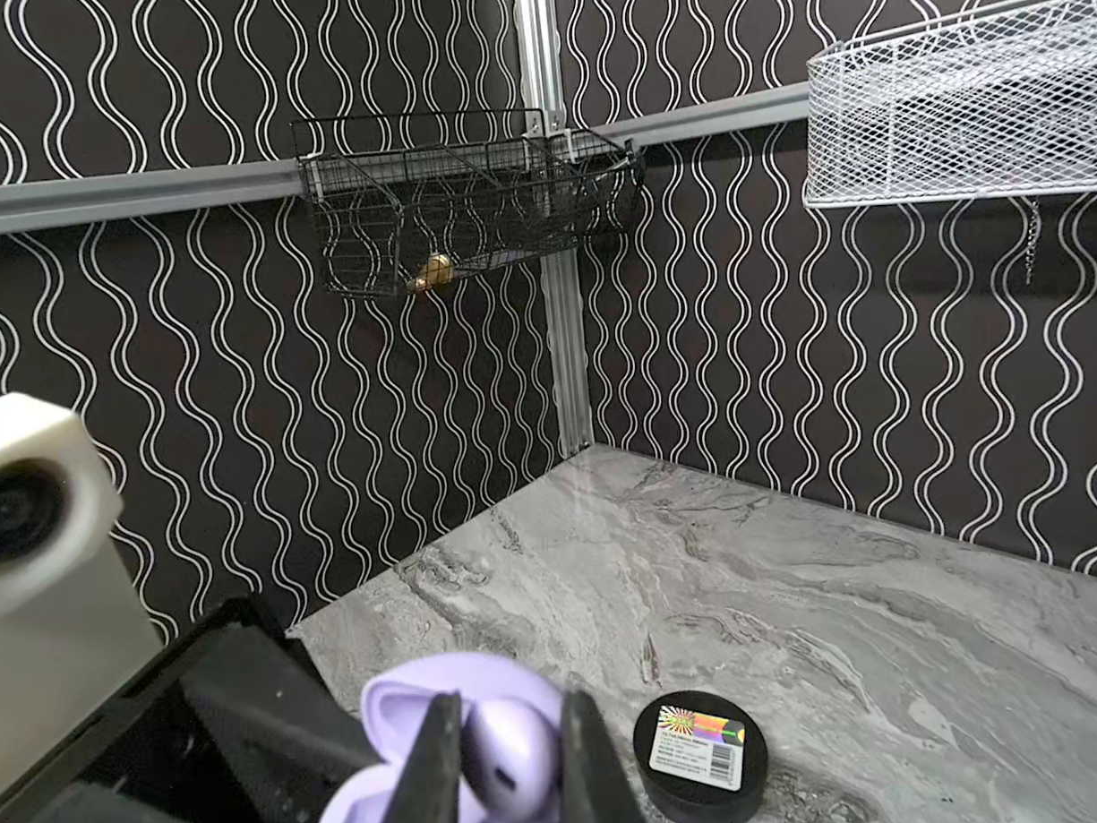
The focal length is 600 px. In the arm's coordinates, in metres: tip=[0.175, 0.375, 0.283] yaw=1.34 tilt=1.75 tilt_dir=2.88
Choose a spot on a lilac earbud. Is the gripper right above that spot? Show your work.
Lilac earbud: pixel (508, 734)
Where the gripper would land: (518, 731)
Error right in the image ≈ 0.000 m
Error up in the image ≈ -0.007 m
Image right, in the arm's axes = (cos(yaw), sin(yaw)) = (cos(1.34), sin(1.34)) = (0.229, 0.973)
Image up, in the arm's axes = (-sin(yaw), cos(yaw)) = (-0.973, 0.229)
Move = error right × image right + error up × image up = 0.000 × (0.229, 0.973) + (-0.007) × (-0.973, 0.229) = (0.007, -0.002) m
New position = tip + move = (0.175, 0.375) + (0.007, -0.002) = (0.182, 0.373) m
Distance to move = √(0.007² + (-0.002)²) = 0.007 m
Lined up (within 0.02 m)? 0.007 < 0.02, so yes
